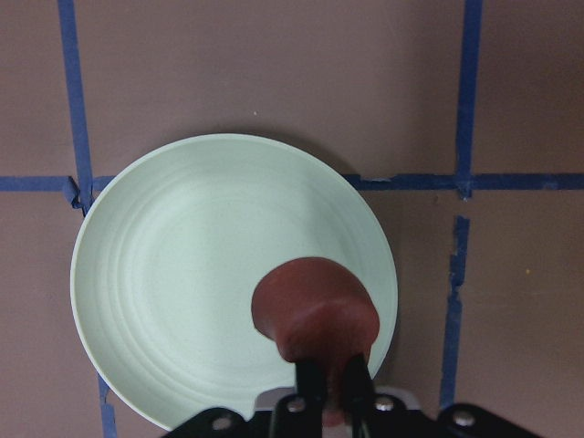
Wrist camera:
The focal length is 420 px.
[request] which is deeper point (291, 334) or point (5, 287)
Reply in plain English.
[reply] Point (5, 287) is further.
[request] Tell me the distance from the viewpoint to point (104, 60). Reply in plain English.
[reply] It's roughly 0.261 metres from the lens.
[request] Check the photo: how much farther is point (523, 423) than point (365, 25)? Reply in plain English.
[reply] That's about 0.042 metres.
